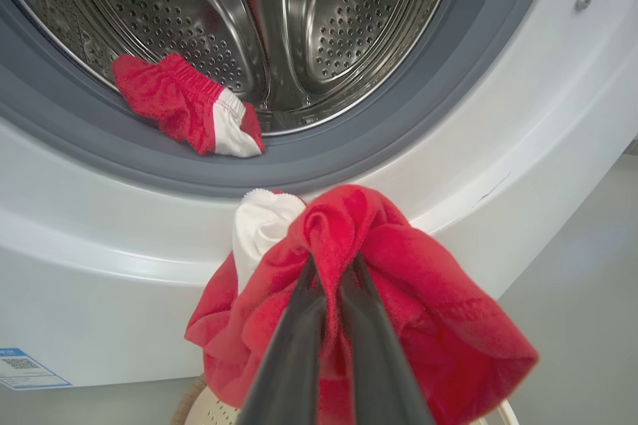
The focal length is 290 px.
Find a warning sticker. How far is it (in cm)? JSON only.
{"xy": [31, 378], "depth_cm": 29.4}
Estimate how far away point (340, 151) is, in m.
0.204
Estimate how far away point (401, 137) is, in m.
0.201
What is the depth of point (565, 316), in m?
0.529
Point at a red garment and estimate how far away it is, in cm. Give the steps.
Pixel: (170, 93)
Edge pixels: (118, 57), (258, 154)
Apparent size = sqrt((258 - 118)^2 + (154 - 57)^2) = 170 px
Real size ≈ 12.7 cm
Depth = focal length * real size / apparent size = 290 * 12.7 / 170 = 21.7 cm
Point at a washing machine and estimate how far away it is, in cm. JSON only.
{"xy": [469, 105], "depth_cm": 19.9}
